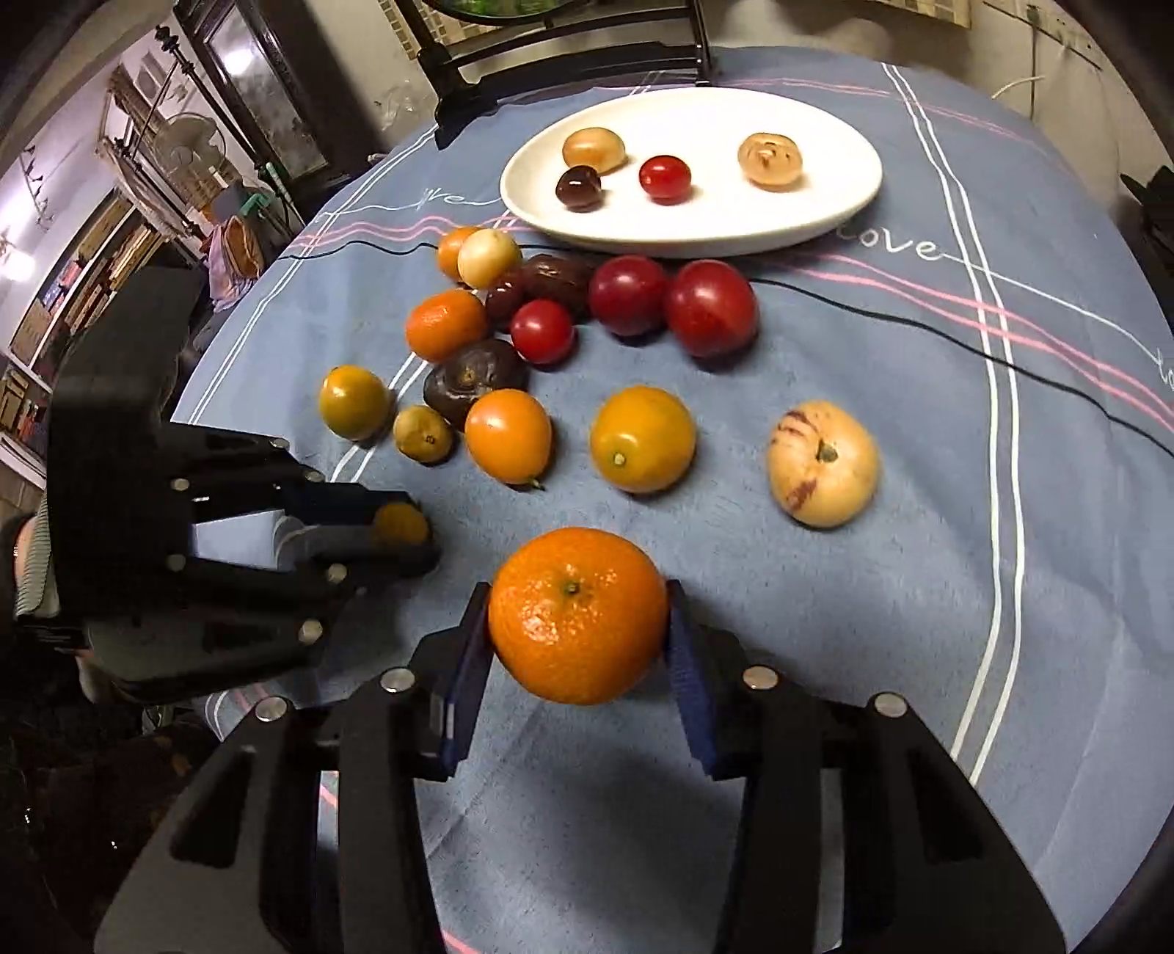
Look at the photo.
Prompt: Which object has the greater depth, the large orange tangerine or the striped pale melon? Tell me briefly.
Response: The striped pale melon, I'd say.

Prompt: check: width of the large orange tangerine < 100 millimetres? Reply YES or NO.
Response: YES

